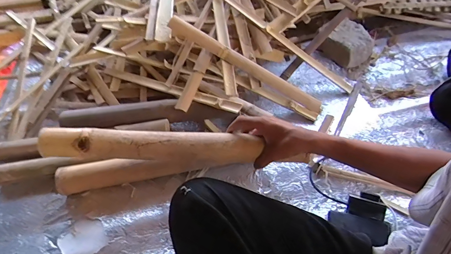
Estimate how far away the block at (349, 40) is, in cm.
105.5
